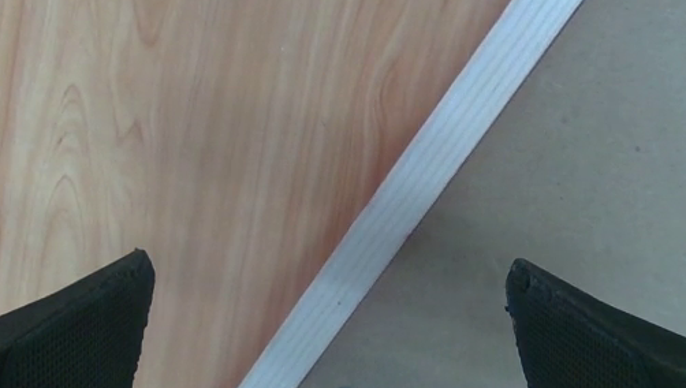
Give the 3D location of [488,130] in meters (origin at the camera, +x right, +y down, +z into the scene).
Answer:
(0.039, -0.017, 0.161)

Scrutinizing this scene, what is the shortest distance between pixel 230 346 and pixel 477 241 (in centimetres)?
9.0

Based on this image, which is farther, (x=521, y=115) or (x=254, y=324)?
(x=254, y=324)

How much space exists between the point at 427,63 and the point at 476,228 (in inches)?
1.96

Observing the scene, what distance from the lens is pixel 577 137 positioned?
0.156 m

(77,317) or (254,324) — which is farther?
(254,324)

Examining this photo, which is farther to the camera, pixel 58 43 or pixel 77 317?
pixel 58 43

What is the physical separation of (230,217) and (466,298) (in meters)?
0.079

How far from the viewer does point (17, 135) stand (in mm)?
206

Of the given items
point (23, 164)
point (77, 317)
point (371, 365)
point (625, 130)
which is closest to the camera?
point (77, 317)

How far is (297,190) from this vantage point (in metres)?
0.186

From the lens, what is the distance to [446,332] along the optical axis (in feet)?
0.565

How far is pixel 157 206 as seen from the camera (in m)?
0.198

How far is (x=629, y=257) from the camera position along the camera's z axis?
0.515ft

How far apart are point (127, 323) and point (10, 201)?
11.1 cm

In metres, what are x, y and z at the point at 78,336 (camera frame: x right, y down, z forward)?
(-0.048, 0.026, 0.106)

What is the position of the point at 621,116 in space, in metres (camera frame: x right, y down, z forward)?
(0.071, -0.020, 0.152)

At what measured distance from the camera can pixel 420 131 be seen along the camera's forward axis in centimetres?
16.7

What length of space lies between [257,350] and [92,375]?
0.285ft

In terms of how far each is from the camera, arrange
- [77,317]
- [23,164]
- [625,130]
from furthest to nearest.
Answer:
[23,164] → [625,130] → [77,317]

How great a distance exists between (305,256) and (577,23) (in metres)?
0.102

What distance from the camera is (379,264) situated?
6.85 inches

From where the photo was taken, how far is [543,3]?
153 millimetres
